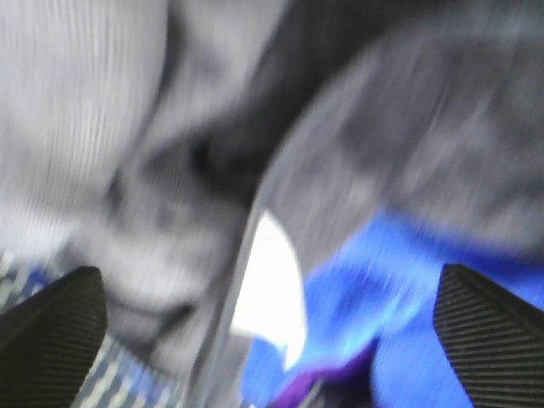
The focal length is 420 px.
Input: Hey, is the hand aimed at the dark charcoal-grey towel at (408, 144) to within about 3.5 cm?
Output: No
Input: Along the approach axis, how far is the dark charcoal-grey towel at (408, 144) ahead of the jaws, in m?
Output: 0.040 m
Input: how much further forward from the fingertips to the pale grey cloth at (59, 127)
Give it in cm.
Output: 1.9 cm
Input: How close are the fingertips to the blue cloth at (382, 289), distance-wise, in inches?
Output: 2.4 in
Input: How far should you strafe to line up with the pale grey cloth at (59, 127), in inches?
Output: 2.4 in left
